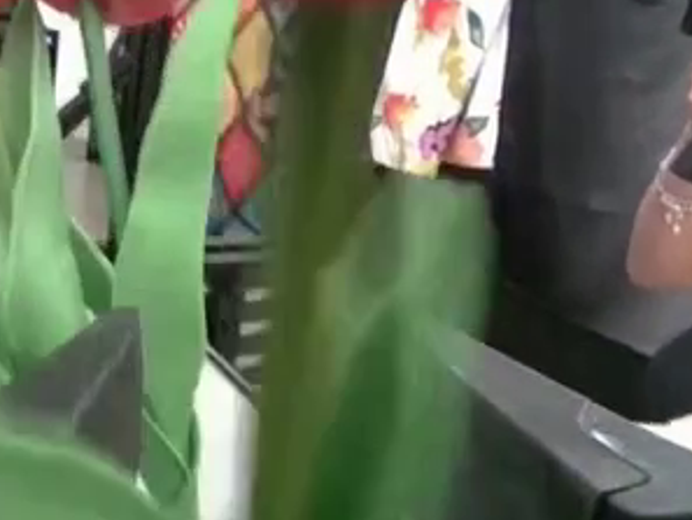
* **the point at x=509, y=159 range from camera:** 2.55 m
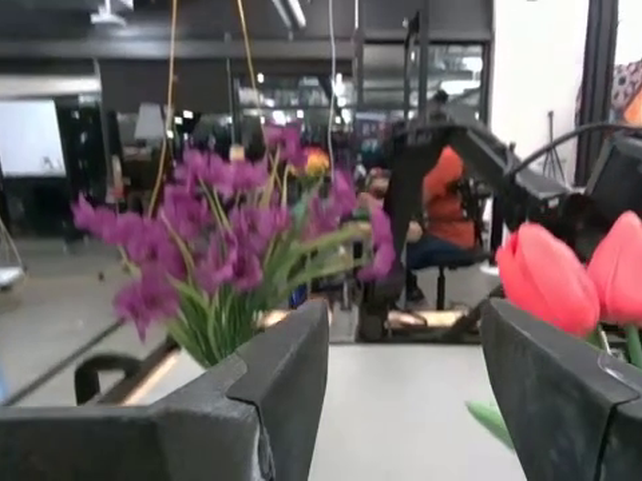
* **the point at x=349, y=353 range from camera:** 0.75 m
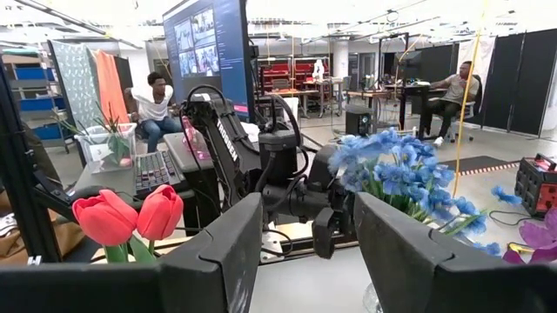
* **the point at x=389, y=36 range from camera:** 4.87 m
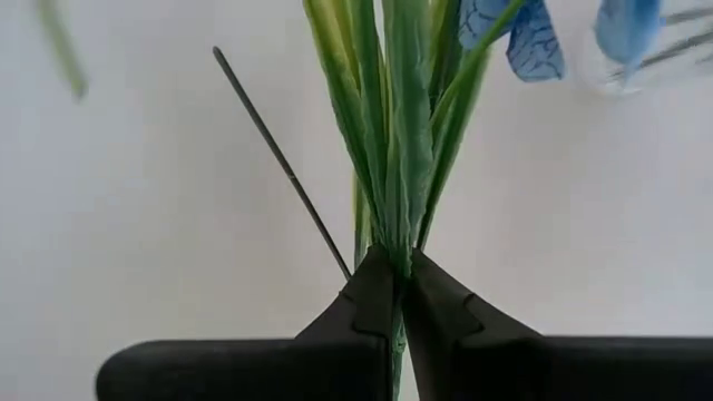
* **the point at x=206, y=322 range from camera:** 0.23 m
